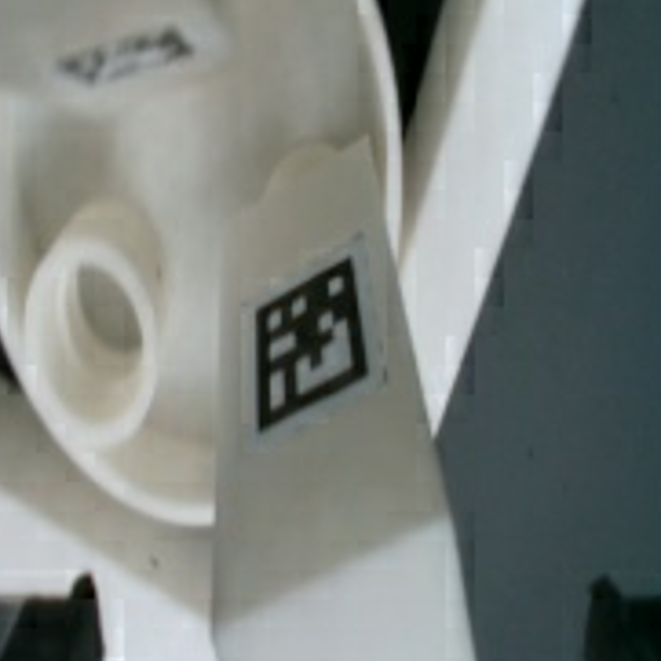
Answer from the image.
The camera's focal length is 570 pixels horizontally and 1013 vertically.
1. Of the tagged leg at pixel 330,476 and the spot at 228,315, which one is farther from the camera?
spot at 228,315
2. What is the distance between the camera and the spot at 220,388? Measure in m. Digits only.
0.109
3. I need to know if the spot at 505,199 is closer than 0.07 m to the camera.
no
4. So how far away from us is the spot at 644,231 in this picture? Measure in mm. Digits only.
179
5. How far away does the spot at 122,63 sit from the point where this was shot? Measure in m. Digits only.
0.101
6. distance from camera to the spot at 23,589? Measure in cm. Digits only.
15.3
